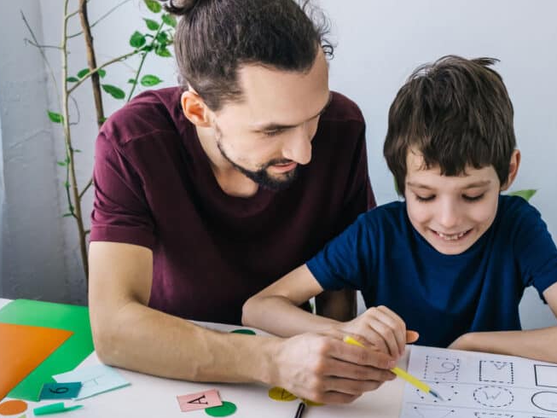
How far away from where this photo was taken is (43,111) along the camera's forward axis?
212 centimetres

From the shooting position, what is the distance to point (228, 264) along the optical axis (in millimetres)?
1403

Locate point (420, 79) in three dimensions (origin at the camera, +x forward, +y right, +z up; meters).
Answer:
(1.28, 0.22, 0.21)

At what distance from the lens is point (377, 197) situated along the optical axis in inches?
80.3

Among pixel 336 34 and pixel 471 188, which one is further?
pixel 336 34

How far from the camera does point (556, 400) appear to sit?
1.02 metres

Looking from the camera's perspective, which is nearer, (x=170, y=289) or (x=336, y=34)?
(x=170, y=289)

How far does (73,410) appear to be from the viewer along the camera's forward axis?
3.33ft

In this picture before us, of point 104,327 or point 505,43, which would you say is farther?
point 505,43

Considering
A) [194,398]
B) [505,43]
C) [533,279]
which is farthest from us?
[505,43]

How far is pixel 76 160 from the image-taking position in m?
2.18

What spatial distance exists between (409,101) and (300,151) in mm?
211

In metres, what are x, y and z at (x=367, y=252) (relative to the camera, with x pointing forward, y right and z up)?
(1.35, 0.15, -0.07)

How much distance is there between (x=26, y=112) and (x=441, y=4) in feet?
3.48

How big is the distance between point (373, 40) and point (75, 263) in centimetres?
108

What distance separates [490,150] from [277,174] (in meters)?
0.33

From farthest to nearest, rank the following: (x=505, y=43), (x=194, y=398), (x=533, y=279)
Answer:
(x=505, y=43)
(x=533, y=279)
(x=194, y=398)

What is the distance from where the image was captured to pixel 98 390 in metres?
1.06

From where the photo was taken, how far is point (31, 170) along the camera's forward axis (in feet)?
6.85

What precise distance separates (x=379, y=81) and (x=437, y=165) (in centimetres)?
73

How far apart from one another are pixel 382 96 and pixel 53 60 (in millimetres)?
876

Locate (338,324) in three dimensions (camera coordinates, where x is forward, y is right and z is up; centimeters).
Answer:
(120, 9, -17)

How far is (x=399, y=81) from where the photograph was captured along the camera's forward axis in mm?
1905
